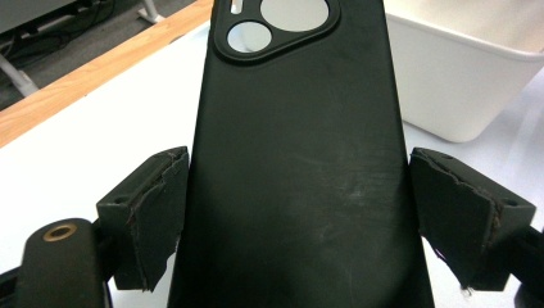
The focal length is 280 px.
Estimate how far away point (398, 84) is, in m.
0.229
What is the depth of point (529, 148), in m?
0.236
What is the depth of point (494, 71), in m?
0.176
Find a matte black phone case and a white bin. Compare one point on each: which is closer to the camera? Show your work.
Matte black phone case: pixel (300, 239), depth ≈ 7.9 cm
White bin: pixel (467, 42), depth ≈ 17.4 cm
Compare the depths: 7.9 < 17.4
Closer to the camera: matte black phone case
